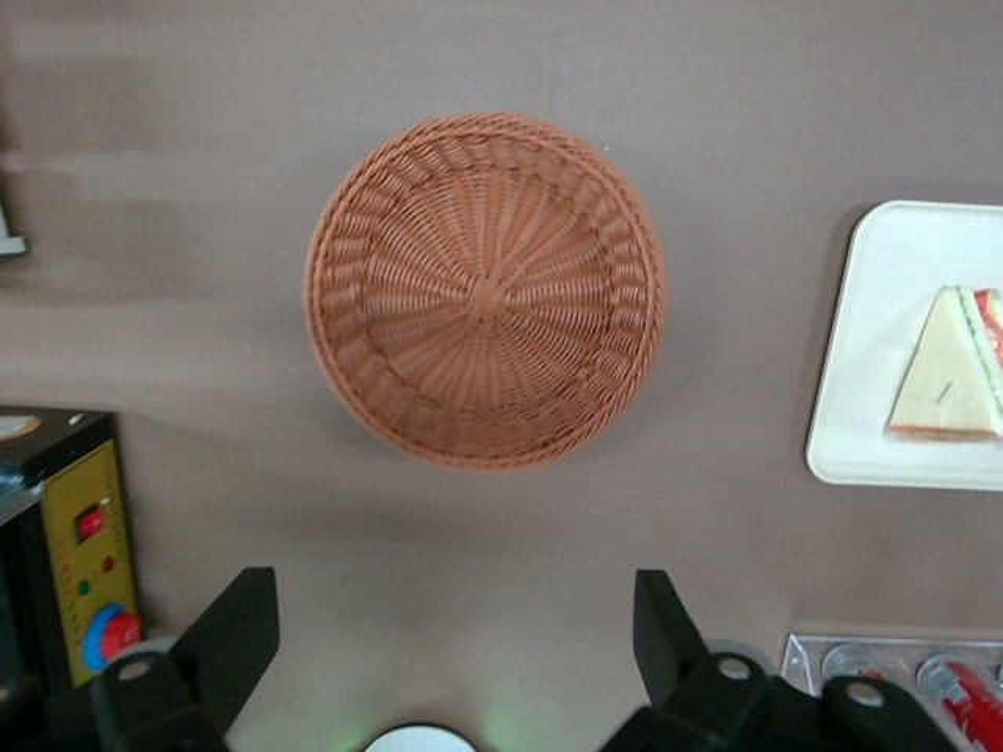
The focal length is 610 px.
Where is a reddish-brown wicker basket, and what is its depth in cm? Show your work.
Pixel: (486, 290)
Edge pixels: (325, 372), (645, 212)
Apparent size = sqrt((645 - 325)^2 + (372 - 212)^2) = 358 px
Actual size ≈ 29.0 cm
Distance = focal length * actual size / apparent size = 610 * 29.0 / 358 = 49.4 cm
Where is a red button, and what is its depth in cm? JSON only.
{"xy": [121, 633], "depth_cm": 60.0}
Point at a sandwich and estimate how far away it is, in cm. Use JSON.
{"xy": [947, 378], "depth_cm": 52.1}
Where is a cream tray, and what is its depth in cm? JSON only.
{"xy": [901, 312], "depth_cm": 55.1}
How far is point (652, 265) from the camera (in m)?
0.480
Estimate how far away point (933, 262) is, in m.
0.537
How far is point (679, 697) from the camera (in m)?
0.097
